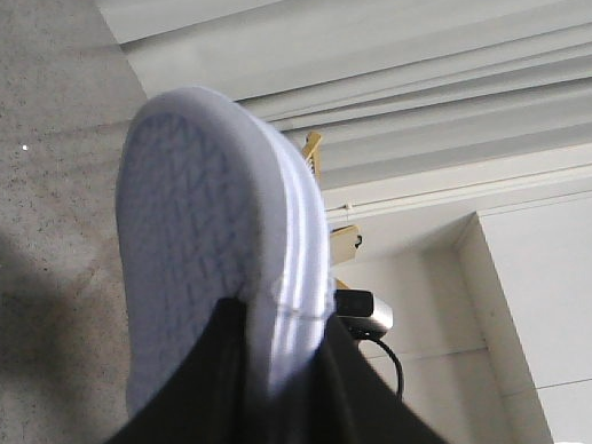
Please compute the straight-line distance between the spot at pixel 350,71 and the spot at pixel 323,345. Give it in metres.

Roughly 0.873 metres in a straight line.

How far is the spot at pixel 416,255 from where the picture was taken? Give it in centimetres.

It's about 196.3 centimetres away.

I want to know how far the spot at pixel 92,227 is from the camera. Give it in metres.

Its depth is about 0.563 metres.

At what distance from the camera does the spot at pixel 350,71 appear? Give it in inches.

Somewhere near 36.3 inches.

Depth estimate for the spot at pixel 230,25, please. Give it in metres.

The camera is 0.789 metres from the spot at pixel 230,25.

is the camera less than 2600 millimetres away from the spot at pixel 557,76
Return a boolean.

true

